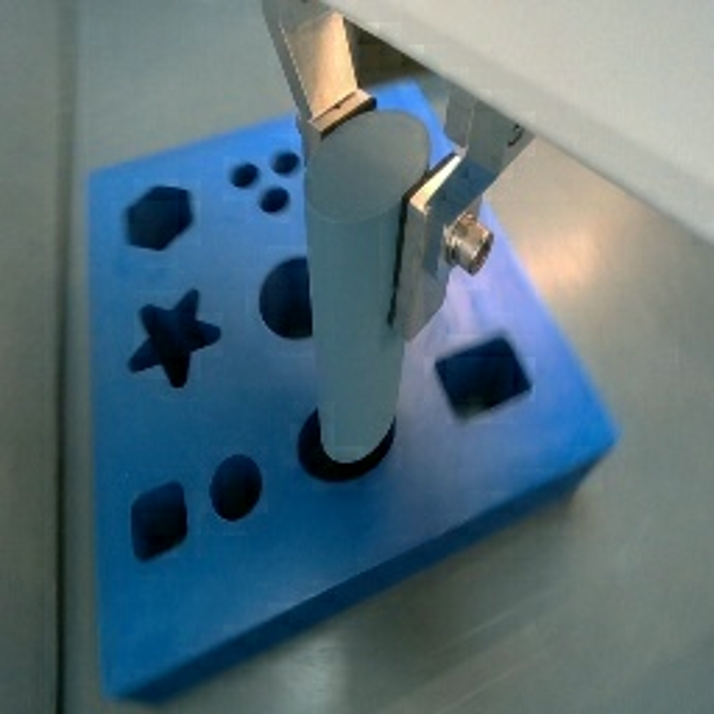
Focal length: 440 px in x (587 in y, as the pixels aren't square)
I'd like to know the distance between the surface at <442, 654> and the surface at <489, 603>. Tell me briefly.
Looks like 3.1 cm.
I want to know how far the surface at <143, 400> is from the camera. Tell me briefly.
Estimated at 20.6 cm.
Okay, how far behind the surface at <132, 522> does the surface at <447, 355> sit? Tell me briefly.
It's 3.5 cm farther away.
